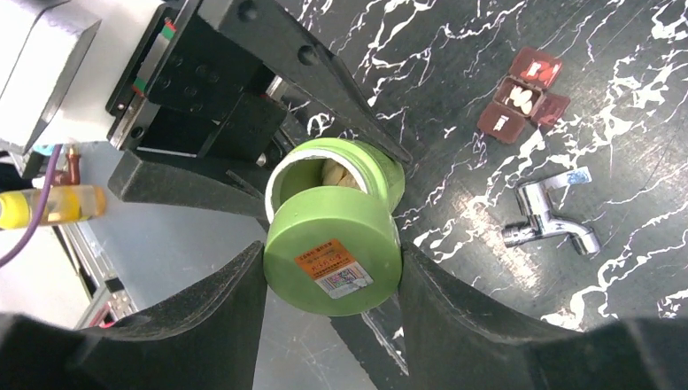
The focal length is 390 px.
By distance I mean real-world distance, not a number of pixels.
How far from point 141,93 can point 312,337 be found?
0.461 metres

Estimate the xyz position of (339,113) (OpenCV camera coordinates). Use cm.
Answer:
(-0.2, -3.9, 18.2)

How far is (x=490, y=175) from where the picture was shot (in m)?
0.406

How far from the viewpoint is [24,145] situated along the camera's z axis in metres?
0.107

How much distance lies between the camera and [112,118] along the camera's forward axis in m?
0.158

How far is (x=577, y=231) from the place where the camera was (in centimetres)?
35.7

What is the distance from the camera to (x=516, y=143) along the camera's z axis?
391mm

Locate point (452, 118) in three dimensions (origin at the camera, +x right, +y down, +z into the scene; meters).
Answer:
(0.117, -0.083, 0.420)

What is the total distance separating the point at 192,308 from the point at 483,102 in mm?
389

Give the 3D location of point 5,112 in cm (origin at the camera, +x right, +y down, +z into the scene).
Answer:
(-9.2, -2.2, 10.2)

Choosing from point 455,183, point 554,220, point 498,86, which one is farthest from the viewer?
point 455,183

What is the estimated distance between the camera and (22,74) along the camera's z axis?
9.9cm

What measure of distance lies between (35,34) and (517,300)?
1.419ft

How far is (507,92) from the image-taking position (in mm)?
381

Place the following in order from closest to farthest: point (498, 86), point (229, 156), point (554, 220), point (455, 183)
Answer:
point (229, 156), point (554, 220), point (498, 86), point (455, 183)

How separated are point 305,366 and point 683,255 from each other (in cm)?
45.8

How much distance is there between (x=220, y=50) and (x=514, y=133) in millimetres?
301

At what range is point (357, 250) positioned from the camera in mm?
130

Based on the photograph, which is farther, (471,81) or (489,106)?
(471,81)

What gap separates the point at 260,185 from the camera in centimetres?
20.2

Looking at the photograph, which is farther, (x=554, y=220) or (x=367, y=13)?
(x=367, y=13)

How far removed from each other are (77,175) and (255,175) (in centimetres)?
78.1
